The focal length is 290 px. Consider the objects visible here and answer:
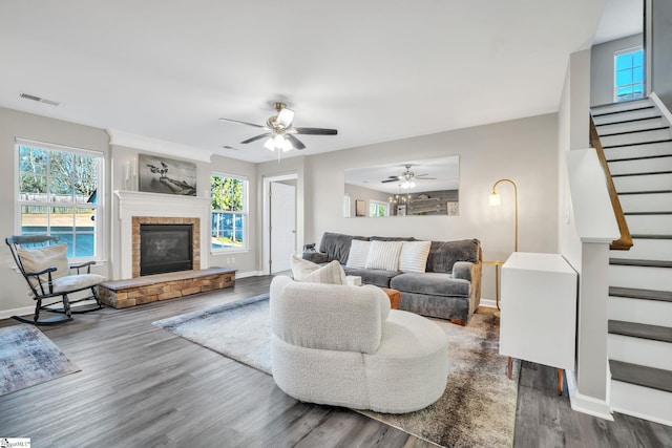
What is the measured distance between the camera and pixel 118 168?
453 centimetres

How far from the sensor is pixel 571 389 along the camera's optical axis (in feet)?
6.23

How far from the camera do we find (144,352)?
2.60 metres

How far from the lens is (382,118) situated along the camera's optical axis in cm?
390

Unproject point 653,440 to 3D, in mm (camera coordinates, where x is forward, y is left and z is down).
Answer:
(1520, -1640, 1117)

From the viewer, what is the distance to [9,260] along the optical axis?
144 inches

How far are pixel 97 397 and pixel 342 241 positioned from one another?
3.74 meters

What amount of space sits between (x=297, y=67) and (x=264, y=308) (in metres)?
2.89

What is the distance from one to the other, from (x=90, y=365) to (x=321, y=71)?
3152 millimetres

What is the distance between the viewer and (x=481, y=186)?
13.7 feet

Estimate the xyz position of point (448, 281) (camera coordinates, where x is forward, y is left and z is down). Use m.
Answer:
(3.40, -1.30, 0.67)

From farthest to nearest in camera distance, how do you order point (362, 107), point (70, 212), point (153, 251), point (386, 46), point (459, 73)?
point (153, 251), point (70, 212), point (362, 107), point (459, 73), point (386, 46)

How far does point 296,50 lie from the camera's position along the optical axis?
7.91 feet

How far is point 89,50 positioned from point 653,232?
4876 millimetres

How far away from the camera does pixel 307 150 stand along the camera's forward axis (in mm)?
5598

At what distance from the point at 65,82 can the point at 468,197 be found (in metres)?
4.94

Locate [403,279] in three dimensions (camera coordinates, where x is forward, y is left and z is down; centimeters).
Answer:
(369, -85, 70)

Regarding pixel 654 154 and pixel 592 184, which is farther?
pixel 654 154

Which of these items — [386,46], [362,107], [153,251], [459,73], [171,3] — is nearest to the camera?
[171,3]

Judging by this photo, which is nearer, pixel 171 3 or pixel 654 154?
pixel 171 3

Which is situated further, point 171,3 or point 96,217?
point 96,217

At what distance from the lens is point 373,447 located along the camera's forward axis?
1470mm

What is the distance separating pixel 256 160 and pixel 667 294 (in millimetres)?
6186
